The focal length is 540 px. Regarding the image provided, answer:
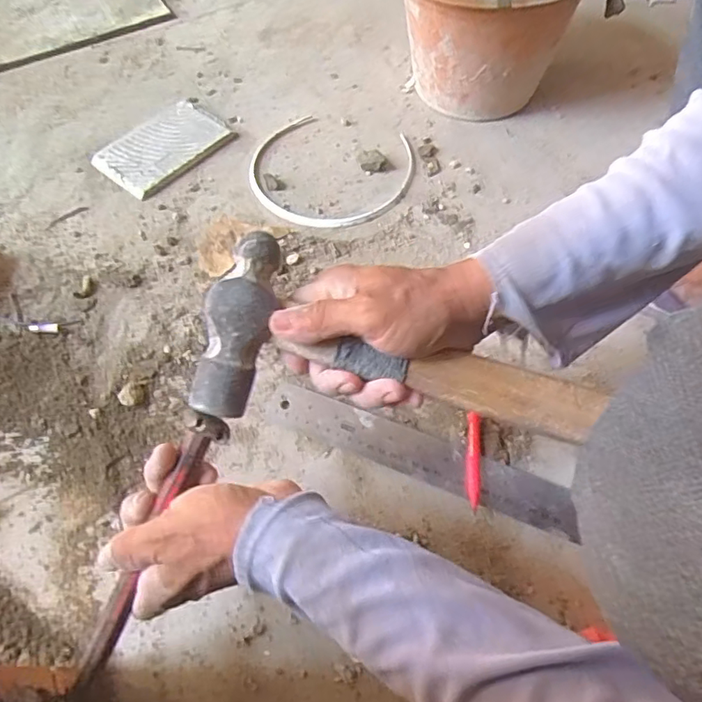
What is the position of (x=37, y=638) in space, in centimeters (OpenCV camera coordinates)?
(-22.8, 20.9, 39.1)

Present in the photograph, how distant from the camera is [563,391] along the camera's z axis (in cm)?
33.4

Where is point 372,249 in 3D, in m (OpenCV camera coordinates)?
(0.024, -0.109, 0.580)

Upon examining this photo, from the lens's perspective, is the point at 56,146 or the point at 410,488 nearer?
the point at 410,488

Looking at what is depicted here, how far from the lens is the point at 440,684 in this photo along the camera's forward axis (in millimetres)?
229

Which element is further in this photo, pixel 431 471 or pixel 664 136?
pixel 431 471

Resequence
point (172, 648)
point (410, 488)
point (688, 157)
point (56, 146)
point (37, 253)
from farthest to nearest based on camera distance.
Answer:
point (56, 146) > point (37, 253) > point (410, 488) > point (172, 648) > point (688, 157)

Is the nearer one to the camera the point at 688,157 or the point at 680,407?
the point at 680,407

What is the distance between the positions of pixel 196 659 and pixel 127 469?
159 millimetres

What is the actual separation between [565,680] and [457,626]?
47 mm

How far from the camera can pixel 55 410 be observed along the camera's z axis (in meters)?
0.48

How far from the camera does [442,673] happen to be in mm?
229

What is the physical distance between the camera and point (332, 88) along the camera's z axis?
2.372 ft

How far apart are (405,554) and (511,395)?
0.385ft

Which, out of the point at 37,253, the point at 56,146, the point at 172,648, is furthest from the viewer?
the point at 56,146

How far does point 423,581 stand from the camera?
0.861ft

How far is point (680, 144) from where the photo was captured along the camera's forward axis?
0.29m

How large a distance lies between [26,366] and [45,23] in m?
0.55

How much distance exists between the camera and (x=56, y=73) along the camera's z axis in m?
0.73

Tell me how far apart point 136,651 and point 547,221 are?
1.335ft

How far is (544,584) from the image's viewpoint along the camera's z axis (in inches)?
16.16

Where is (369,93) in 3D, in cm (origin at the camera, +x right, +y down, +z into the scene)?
(2.5, -34.2, 71.5)

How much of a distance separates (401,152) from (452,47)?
12.3cm
